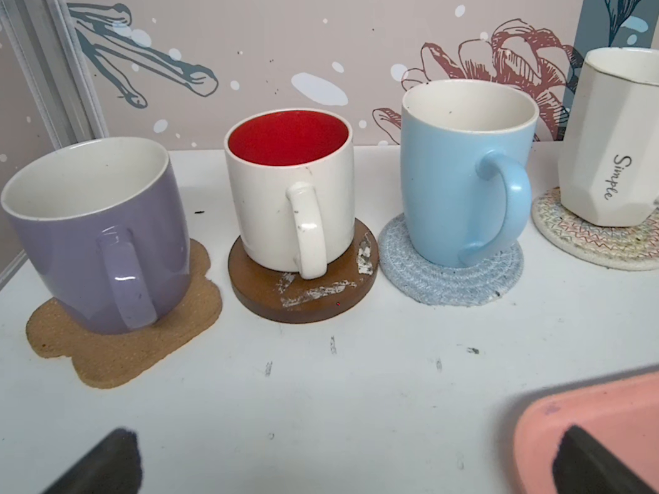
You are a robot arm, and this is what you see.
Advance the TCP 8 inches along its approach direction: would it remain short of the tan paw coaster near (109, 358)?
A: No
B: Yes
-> A
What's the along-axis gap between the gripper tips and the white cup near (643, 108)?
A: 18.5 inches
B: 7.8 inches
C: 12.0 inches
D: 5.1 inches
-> B
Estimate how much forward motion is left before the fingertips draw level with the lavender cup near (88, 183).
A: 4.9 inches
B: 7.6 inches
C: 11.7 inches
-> B
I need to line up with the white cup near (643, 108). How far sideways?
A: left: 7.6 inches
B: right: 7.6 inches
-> B
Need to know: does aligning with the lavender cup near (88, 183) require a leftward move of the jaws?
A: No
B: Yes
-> B
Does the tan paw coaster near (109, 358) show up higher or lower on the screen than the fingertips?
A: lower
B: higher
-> B
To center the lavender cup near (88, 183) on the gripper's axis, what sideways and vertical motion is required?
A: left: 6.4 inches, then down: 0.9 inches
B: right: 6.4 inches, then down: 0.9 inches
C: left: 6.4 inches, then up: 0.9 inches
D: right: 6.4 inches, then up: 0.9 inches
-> A
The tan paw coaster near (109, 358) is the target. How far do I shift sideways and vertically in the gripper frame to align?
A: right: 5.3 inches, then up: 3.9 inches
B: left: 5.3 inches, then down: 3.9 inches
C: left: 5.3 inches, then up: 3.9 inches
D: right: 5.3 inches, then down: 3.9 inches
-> B
